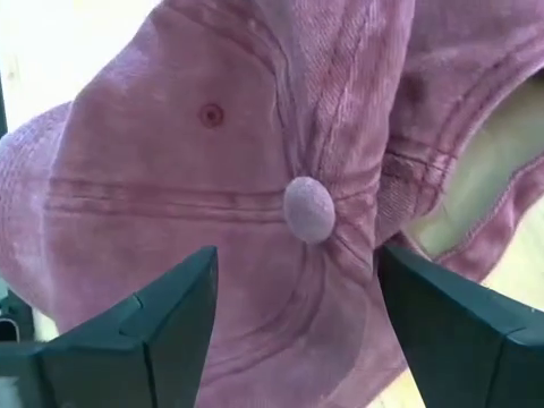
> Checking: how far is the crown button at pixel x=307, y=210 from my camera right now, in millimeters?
roughly 94 mm
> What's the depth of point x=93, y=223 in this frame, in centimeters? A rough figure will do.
roughly 14 cm
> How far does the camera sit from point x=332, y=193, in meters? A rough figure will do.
roughly 0.09 m
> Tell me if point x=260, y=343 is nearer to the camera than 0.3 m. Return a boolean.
true
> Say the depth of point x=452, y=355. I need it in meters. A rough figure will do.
roughly 0.07 m
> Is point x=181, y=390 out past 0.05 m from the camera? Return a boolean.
true
